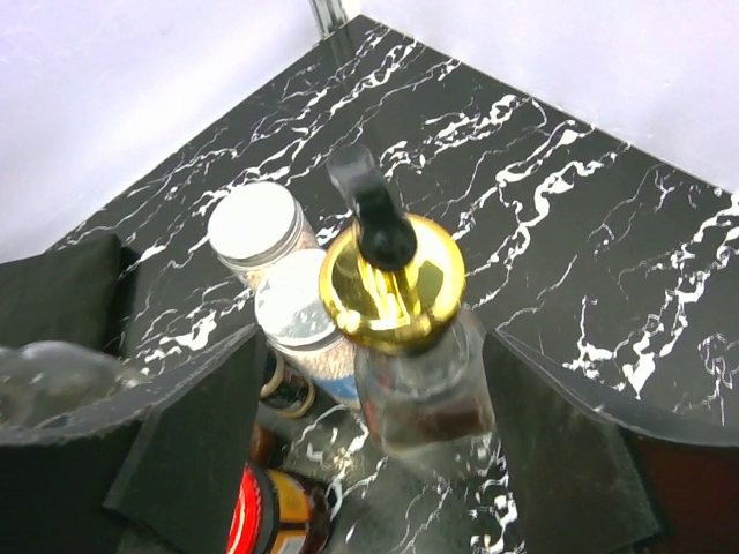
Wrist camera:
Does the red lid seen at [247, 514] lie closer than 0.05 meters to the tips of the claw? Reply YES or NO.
NO.
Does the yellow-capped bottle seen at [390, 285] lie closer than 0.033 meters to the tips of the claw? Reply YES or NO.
NO.
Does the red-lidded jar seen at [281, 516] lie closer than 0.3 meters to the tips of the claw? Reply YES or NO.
YES.
